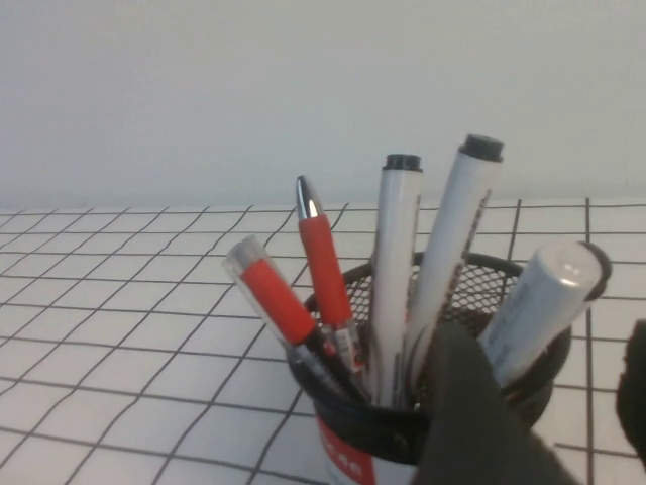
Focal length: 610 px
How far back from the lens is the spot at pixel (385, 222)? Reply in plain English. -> Looks like 21.8 cm.
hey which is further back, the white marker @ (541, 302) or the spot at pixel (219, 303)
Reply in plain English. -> The spot at pixel (219, 303) is deeper.
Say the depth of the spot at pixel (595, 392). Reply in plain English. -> Somewhere near 30.9 cm.
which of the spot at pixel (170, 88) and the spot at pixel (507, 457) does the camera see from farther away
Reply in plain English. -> The spot at pixel (170, 88) sits farther back.
